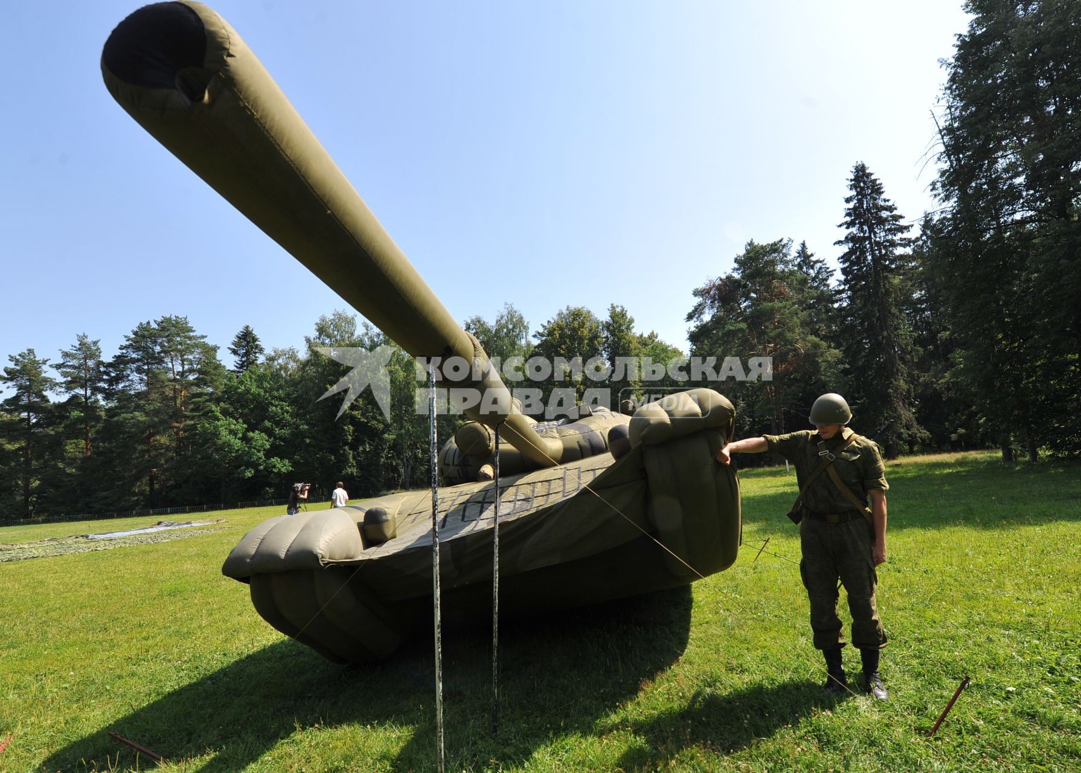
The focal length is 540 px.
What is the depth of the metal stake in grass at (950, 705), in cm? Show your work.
Edge pixels: (969, 676), (928, 737)
Actual span ≈ 41.2 cm
Span in pixels = sqrt((969 - 928)^2 + (737 - 676)^2) = 73 px
Depth = focal length * actual span / span in pixels = 540 * 41.2 / 73 = 304.8 cm
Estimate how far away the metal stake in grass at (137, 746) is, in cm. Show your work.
Edge pixels: (109, 732), (165, 761)
Actual span ≈ 41.4 cm
Span in pixels = sqrt((165 - 109)^2 + (761 - 732)^2) = 63 px
Depth = focal length * actual span / span in pixels = 540 * 41.4 / 63 = 354.9 cm
